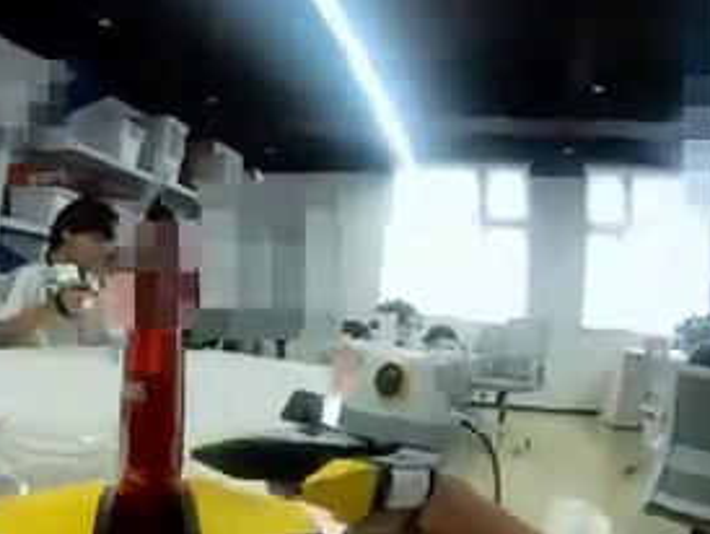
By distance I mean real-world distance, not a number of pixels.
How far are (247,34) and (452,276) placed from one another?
3272 millimetres

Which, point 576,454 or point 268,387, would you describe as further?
point 576,454

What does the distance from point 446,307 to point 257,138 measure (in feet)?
8.579

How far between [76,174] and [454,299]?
12.609 ft

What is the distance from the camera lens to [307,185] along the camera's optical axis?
230.20 inches

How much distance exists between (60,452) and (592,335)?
597.4cm

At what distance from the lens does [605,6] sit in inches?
112.33

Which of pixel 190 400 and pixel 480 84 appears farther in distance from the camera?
pixel 480 84

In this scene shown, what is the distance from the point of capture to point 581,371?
214.18 inches

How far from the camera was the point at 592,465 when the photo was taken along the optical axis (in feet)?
12.231

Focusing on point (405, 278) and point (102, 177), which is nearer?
point (102, 177)

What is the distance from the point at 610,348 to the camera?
539.9cm

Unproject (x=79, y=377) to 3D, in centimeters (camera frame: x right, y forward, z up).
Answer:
(-63.6, 115.4, -27.3)

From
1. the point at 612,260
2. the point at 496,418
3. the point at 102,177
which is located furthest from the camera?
the point at 612,260

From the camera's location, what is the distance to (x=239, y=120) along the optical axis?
16.372ft

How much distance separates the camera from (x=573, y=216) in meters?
5.654

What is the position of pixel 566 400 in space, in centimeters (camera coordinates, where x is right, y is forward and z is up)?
(235.2, 543.7, -138.6)

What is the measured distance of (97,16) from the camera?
2.940 m

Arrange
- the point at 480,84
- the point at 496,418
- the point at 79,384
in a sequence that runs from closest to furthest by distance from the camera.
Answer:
the point at 79,384
the point at 480,84
the point at 496,418

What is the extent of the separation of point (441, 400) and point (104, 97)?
437.4cm

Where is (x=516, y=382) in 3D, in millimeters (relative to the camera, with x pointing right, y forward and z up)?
(1340, 4175, -895)

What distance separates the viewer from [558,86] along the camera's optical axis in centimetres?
414.9

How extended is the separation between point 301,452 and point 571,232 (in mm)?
5866
